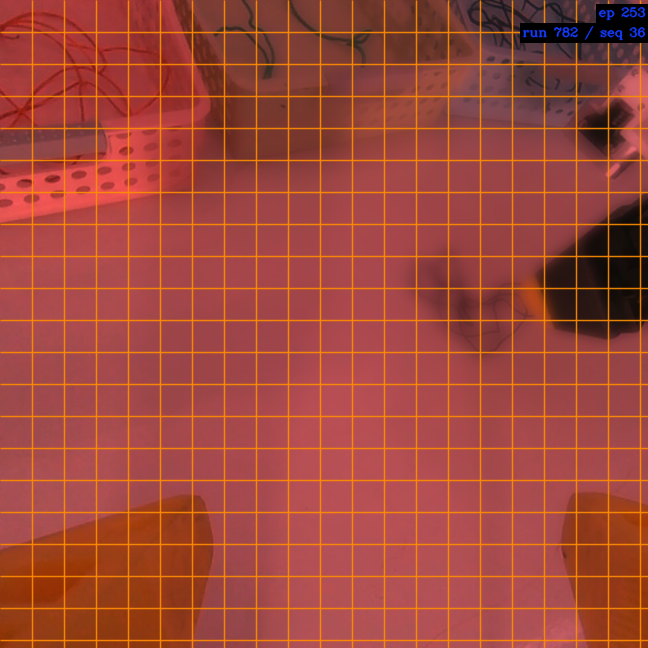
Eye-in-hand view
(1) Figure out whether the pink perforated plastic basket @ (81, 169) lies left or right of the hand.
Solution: left
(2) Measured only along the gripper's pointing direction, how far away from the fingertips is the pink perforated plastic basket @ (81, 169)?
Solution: 10.1 inches
